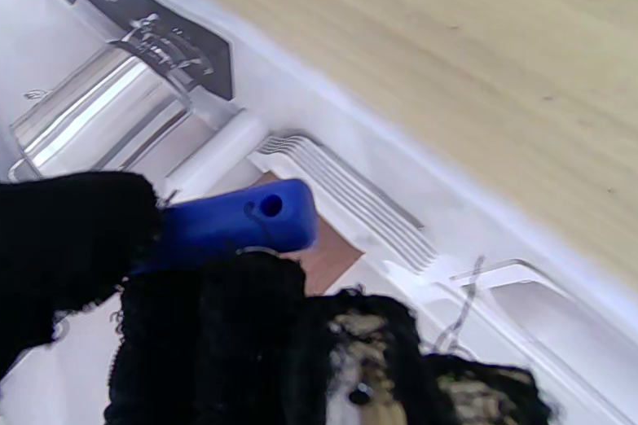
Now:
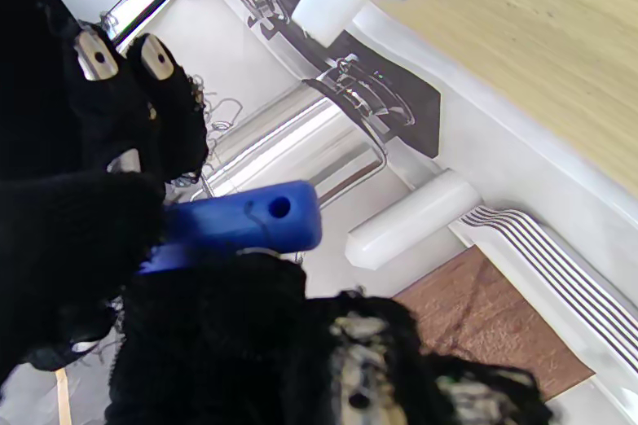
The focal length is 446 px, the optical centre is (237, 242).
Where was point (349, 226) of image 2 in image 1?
[165, 171]
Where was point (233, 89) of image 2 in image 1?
[42, 55]
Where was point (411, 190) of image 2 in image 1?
[215, 131]
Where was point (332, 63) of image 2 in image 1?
[135, 23]
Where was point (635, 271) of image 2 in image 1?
[383, 169]
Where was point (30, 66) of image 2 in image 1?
out of view
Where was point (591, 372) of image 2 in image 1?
[361, 253]
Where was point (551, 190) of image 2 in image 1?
[321, 115]
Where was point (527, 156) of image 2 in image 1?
[301, 90]
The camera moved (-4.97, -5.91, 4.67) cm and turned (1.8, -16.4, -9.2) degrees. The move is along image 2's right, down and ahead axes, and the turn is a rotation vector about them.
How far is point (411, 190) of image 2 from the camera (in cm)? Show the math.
Match in image 1: (215, 131)
Lens distortion: small
With the camera's turn undone = (215, 131) rotated by (-1.8, 16.4, 9.2) degrees = (362, 151)
Disparity in x = 362 - 411 = -49 px
Pixels from centre = 362 - 237 = 125 px
Depth = (focal length * move right - pixels from centre * move ahead) / disparity = (446 * (-4.97) - 125 * 4.67) / (-49) = (-2216.62 - 583.75) / (-49) = -2800.37 / (-49) = 57.2 cm
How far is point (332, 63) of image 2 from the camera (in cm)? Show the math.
Match in image 1: (135, 23)
Lens distortion: small
With the camera's turn undone = (135, 23) rotated by (-1.8, 16.4, 9.2) degrees = (298, 40)
Disparity in x = 298 - 332 = -34 px
Pixels from centre = 298 - 237 = 61 px
Depth = (focal length * move right - pixels from centre * move ahead) / disparity = (446 * (-4.97) - 61 * 4.67) / (-34) = (-2216.62 - 284.87) / (-34) = -2501.49 / (-34) = 73.6 cm
